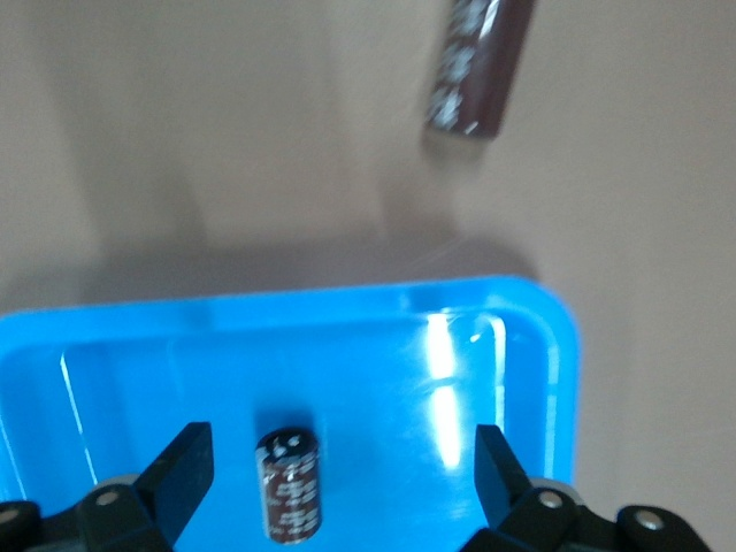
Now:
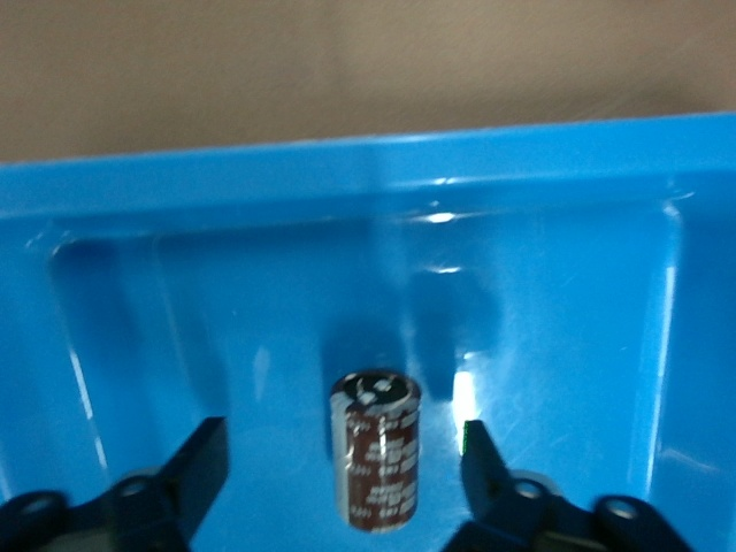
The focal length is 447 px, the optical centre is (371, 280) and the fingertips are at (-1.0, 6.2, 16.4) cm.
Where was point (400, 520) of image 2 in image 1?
[306, 535]
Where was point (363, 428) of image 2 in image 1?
[274, 474]
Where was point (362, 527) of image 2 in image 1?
[279, 540]
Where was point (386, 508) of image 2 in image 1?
[293, 528]
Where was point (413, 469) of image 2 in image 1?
[314, 500]
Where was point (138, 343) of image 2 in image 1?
[122, 400]
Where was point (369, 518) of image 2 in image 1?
[282, 534]
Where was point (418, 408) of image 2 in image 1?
[316, 457]
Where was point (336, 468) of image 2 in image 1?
[260, 499]
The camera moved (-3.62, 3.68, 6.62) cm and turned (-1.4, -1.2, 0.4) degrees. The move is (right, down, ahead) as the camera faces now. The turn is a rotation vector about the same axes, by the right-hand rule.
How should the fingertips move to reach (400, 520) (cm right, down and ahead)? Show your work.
Match in image 1: (306, 535)
Lens distortion: small
Corrected for the turn = (306, 535) rotated by (1.4, 1.2, -0.4) degrees = (318, 520)
Shift in x = 318 - 400 = -82 px
Pixels from centre = 318 - 371 = -53 px
Depth = (focal length * move right - pixels from centre * move ahead) / shift = (447 * (-3.62) - (-53) * 6.62) / (-82) = (-1618.14 - (-350.86)) / (-82) = -1267.28 / (-82) = 15.5 cm
Right of the camera = (x - centre x) * depth / focal length = (400 - 371) * 15.5 / 447 = 1.0 cm
Down from the camera = (y - centre y) * depth / focal length = (520 - 280) * 15.5 / 447 = 8.3 cm
Offset = (right, down, depth) - fingertips = (1.0, 8.3, 15.5) - (-1.0, 6.2, 16.4) = (2.0, 2.1, -0.9) cm
Between the fingers? no
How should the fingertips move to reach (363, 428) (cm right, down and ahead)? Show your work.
Match in image 1: (274, 474)
Lens distortion: small
Corrected for the turn = (274, 474) rotated by (1.4, 1.2, -0.4) degrees = (286, 461)
Shift in x = 286 - 363 = -77 px
Pixels from centre = 286 - 371 = -85 px
Depth = (focal length * move right - pixels from centre * move ahead) / shift = (447 * (-3.62) - (-85) * 6.62) / (-77) = (-1618.14 - (-562.7)) / (-77) = -1055.44 / (-77) = 13.7 cm
Right of the camera = (x - centre x) * depth / focal length = (363 - 371) * 13.7 / 447 = -0.2 cm
Down from the camera = (y - centre y) * depth / focal length = (428 - 280) * 13.7 / 447 = 4.5 cm
Offset = (right, down, depth) - fingertips = (-0.2, 4.5, 13.7) - (-1.0, 6.2, 16.4) = (0.8, -1.7, -2.7) cm
Between the fingers? no
